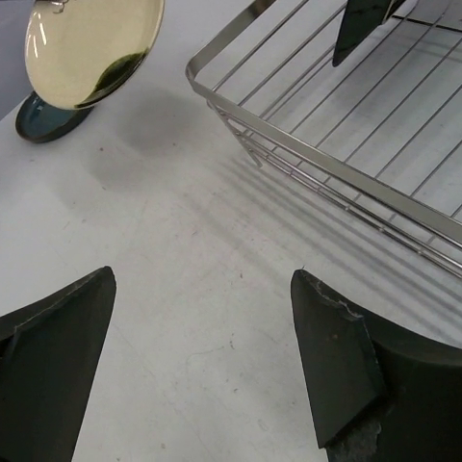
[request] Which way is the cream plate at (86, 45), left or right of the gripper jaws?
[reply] left
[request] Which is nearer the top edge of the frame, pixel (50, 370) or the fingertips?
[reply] the fingertips
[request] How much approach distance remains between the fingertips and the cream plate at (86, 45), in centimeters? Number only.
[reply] 25.8
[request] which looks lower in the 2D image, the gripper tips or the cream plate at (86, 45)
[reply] the gripper tips
